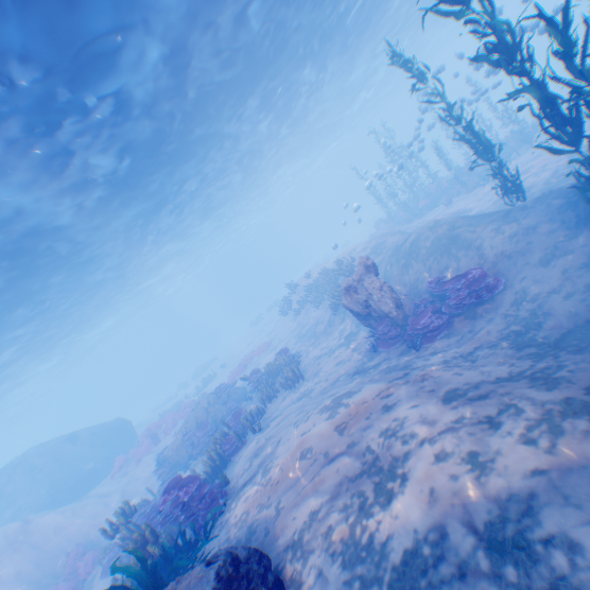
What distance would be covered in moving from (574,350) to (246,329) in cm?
4425

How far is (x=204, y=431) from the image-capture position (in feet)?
54.1

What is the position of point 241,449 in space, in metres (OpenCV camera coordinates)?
(-1.96, 5.61, 12.18)

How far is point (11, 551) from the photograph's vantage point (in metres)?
15.4

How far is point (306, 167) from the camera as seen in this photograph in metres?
53.2

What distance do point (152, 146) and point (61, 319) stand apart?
19.6 metres

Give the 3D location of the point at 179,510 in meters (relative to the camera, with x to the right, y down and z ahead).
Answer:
(-2.95, 5.52, 8.51)

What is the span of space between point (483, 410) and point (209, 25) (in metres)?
14.6

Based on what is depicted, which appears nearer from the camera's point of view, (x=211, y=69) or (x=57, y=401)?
(x=211, y=69)

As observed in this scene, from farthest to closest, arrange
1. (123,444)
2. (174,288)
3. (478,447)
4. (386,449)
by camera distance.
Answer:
(174,288) > (123,444) > (386,449) > (478,447)

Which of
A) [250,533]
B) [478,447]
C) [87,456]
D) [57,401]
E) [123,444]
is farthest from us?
[57,401]

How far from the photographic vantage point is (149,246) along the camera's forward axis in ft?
94.0

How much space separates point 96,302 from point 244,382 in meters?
18.0

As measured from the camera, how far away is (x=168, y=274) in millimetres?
44754

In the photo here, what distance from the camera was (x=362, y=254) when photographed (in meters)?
19.2

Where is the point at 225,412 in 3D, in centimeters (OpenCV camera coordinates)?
(-385, 648, 1851)

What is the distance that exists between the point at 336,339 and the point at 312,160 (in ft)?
139

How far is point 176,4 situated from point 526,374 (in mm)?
13413

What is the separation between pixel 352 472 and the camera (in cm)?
521

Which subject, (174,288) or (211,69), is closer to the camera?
(211,69)

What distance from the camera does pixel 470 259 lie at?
1095 cm

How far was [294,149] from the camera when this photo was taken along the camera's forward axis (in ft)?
123
